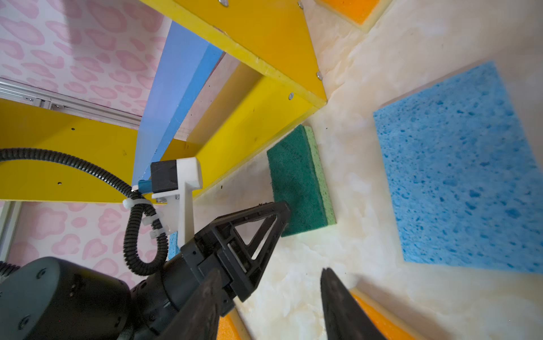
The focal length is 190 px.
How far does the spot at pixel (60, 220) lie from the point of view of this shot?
61.0cm
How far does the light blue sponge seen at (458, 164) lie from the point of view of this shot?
12.7cm
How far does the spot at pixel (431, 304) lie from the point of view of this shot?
13.9cm
